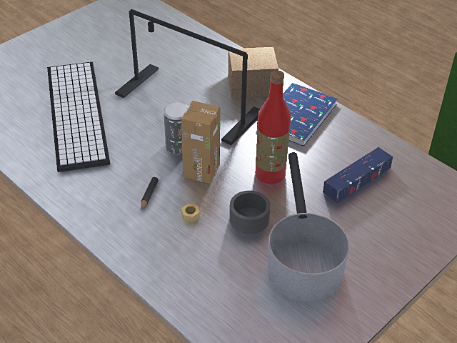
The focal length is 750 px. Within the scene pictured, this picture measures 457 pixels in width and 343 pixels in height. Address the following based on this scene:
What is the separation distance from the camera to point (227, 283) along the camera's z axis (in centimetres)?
160.0

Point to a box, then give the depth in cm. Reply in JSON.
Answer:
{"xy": [201, 141], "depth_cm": 173.4}

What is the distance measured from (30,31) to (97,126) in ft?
1.763

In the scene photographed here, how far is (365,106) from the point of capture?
3534 millimetres

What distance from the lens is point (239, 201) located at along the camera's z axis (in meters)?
1.739

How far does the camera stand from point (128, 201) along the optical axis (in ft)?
5.815

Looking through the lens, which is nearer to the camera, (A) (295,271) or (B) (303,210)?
(A) (295,271)

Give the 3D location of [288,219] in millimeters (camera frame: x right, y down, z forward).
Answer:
(131, 105, 1619)

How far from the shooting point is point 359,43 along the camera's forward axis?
392.0 centimetres

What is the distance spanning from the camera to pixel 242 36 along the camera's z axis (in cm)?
395.4

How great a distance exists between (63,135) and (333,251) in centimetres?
75.8

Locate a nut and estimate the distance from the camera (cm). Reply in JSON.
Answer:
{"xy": [191, 216], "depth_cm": 171.2}

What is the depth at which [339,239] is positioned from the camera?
5.282 ft

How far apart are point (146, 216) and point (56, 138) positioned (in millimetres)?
357

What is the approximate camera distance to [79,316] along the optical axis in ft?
8.698

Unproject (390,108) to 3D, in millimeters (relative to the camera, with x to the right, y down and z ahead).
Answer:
(769, -299, 3529)

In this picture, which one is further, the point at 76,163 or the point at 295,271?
the point at 76,163

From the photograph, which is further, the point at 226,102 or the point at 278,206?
the point at 226,102

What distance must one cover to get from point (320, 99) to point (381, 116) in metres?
1.523
